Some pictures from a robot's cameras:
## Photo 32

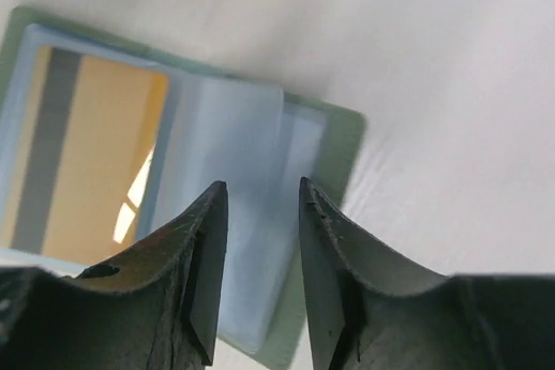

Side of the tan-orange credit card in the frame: left.
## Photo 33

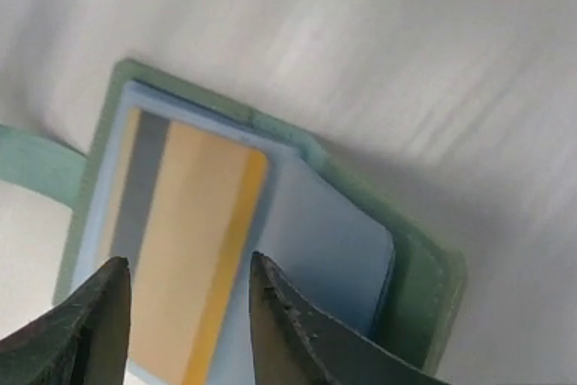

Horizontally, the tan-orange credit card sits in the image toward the left.
